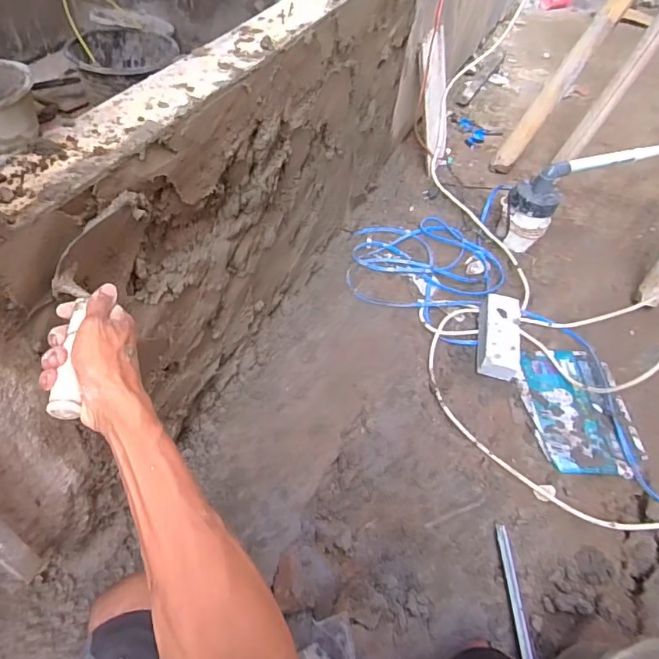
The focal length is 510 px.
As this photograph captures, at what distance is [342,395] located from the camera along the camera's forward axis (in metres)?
1.141

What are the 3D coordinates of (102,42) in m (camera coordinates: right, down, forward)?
(-0.669, -0.839, 1.407)

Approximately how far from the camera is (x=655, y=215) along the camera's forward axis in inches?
67.88

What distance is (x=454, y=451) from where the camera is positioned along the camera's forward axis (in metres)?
1.086

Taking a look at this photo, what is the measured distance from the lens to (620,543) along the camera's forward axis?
102.3 centimetres

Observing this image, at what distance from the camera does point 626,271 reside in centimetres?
147.9

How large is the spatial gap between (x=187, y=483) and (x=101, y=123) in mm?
412

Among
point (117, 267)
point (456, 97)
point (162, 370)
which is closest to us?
point (117, 267)

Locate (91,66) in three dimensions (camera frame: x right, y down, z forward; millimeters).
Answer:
(-617, -676, 1236)

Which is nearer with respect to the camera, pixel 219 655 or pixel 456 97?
pixel 219 655

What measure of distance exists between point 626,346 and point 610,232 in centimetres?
45.6

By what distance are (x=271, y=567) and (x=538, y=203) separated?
44.74 inches

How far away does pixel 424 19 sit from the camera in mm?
1413

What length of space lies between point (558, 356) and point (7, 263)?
119.1 cm

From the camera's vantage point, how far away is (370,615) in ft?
2.784

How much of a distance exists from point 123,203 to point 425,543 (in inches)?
30.63

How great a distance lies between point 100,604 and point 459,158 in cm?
175.2

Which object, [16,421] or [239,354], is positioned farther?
[239,354]

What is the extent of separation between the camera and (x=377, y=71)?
1.204 m

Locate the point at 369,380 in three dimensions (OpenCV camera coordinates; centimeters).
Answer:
(8.3, 11.8, 117.3)

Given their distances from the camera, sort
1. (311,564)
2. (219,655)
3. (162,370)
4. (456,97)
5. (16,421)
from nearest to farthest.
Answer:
1. (219,655)
2. (16,421)
3. (162,370)
4. (311,564)
5. (456,97)

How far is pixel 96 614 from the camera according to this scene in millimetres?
570
